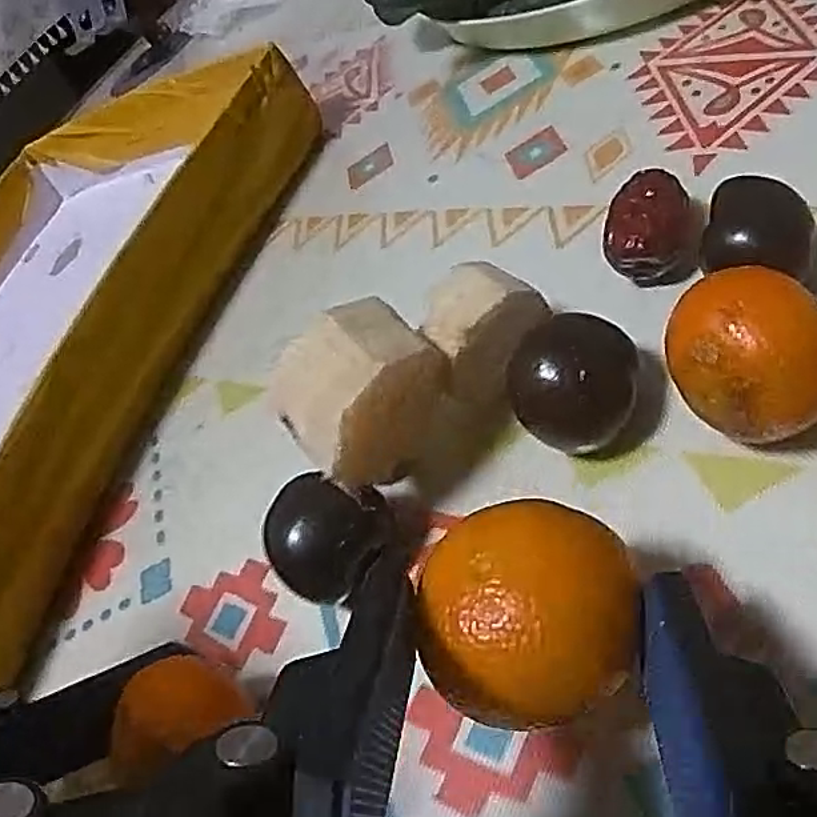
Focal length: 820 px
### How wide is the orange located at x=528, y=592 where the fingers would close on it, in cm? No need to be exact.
I'd say 3 cm.

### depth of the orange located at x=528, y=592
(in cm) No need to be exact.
Around 11 cm.

